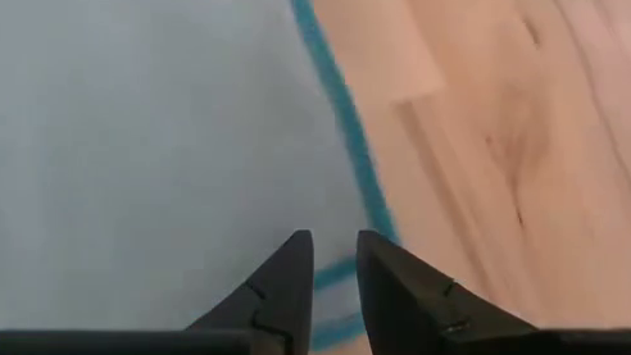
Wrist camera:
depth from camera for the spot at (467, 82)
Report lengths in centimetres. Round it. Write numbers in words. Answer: Fifteen centimetres
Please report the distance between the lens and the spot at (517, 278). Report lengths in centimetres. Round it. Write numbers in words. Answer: Fourteen centimetres
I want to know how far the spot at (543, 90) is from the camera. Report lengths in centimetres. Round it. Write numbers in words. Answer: Sixteen centimetres
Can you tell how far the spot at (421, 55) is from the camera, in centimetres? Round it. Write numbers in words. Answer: Fifteen centimetres
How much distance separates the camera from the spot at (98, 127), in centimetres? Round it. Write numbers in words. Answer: Twelve centimetres
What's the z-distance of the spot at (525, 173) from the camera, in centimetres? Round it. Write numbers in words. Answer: Fifteen centimetres
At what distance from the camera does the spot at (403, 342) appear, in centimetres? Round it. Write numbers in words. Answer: Seven centimetres
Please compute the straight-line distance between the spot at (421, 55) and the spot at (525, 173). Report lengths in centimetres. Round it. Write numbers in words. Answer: Five centimetres
